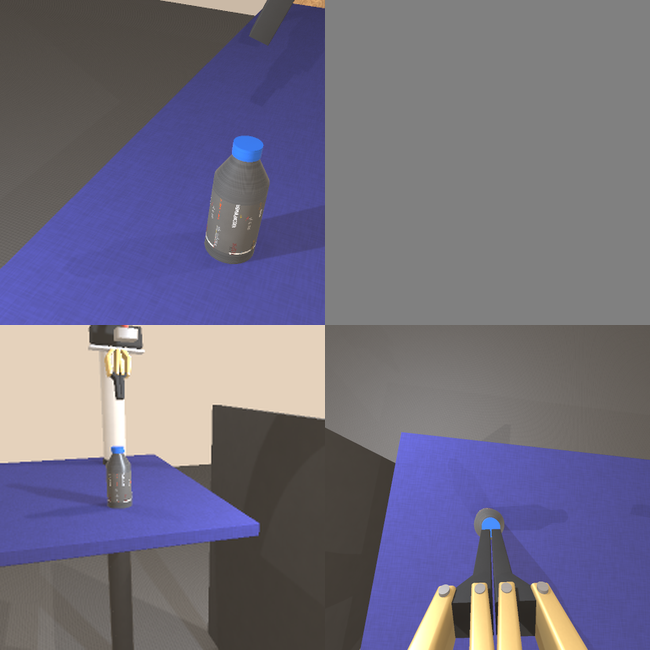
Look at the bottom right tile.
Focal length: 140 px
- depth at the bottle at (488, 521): 8.8 in
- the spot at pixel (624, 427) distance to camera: 56.3 in
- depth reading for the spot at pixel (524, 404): 55.2 in
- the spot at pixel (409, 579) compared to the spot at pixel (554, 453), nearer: The spot at pixel (409, 579)
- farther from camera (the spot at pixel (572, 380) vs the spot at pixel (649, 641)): The spot at pixel (572, 380)
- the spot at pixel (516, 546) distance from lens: 14.1 in
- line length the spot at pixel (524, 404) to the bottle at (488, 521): 60.2 in
